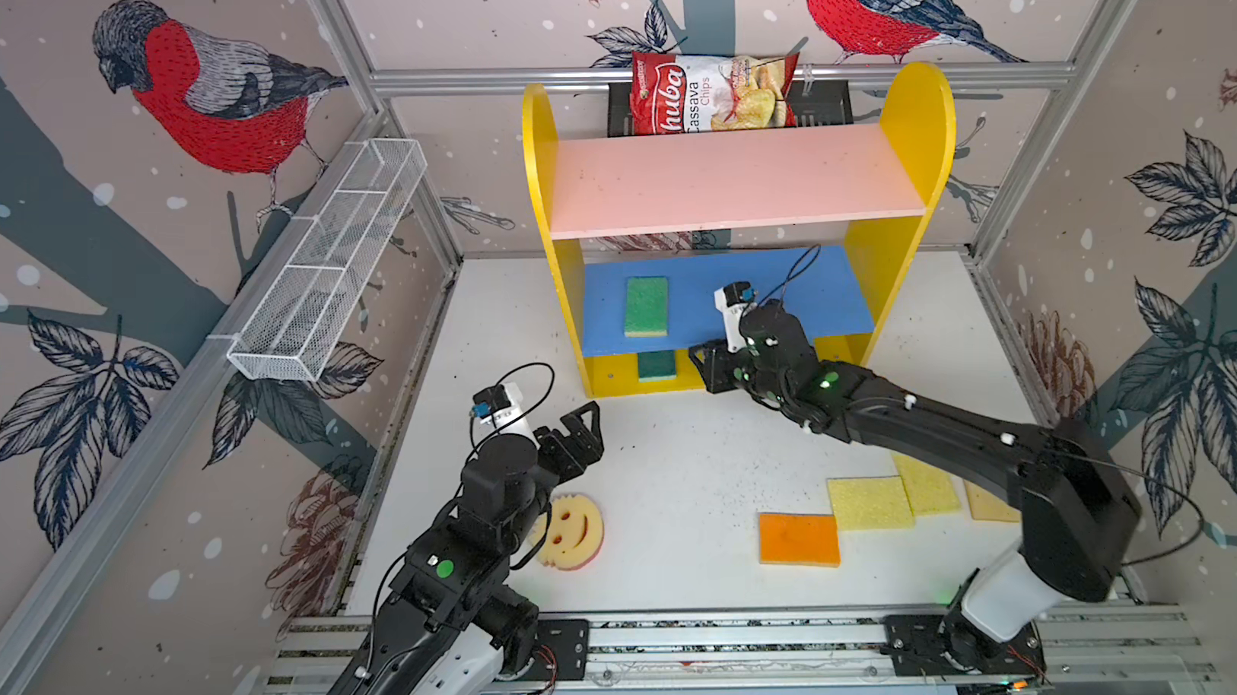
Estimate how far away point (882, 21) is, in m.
0.906
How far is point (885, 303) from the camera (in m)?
0.869
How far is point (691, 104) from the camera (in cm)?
89.3
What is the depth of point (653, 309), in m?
0.929
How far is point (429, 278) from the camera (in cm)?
123.1
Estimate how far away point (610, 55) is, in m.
0.945
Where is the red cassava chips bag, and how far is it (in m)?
(672, 94), 0.883 m
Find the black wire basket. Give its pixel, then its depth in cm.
(818, 100), 95.0 cm
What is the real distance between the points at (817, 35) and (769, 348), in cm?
58.5
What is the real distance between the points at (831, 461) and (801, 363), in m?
0.366
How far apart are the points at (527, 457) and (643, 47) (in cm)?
70.7
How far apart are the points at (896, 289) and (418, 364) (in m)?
0.914
